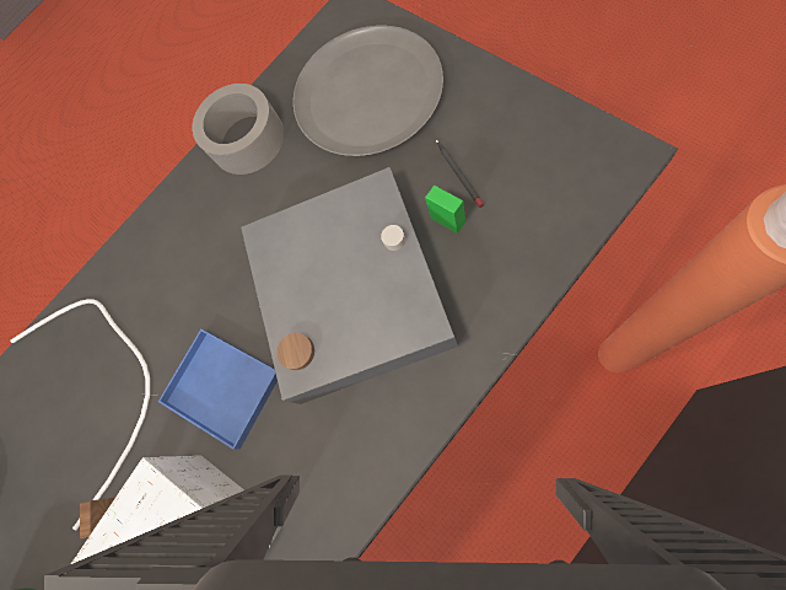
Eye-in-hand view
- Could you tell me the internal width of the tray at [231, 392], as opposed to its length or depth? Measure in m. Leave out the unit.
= 0.09
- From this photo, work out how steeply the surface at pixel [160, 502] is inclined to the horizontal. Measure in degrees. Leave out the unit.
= 0
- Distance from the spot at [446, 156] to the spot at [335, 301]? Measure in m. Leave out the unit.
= 0.23
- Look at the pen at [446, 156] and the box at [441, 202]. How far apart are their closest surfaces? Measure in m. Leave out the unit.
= 0.02
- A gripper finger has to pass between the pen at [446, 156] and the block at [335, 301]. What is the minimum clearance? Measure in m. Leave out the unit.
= 0.07
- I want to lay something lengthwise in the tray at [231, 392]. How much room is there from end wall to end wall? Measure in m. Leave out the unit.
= 0.11
